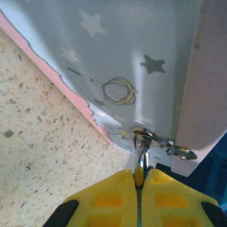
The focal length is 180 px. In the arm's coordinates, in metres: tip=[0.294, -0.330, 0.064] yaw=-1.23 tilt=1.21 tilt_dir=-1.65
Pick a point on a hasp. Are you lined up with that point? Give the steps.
Hasp: pixel (143, 135)
Going straight down, the gripper lands at: (56, 145)
Offset right in the image ~ 0.022 m
Offset up in the image ~ 0.006 m
Image right, in the arm's axes = (cos(yaw), sin(yaw)) = (cos(-1.23), sin(-1.23)) = (0.334, -0.942)
Image up, in the arm's axes = (-sin(yaw), cos(yaw)) = (0.942, 0.334)
Move = offset right * image right + offset up * image up = 0.022 * (0.334, -0.942) + 0.006 * (0.942, 0.334) = (0.013, -0.019) m
Goal = tip + move = (0.294, -0.330) + (0.013, -0.019) = (0.307, -0.349) m
Distance to move = sqrt(0.013**2 + (-0.019)**2) = 0.023 m
Lined up (within 0.02 m)? 0.023 >= 0.02, so no
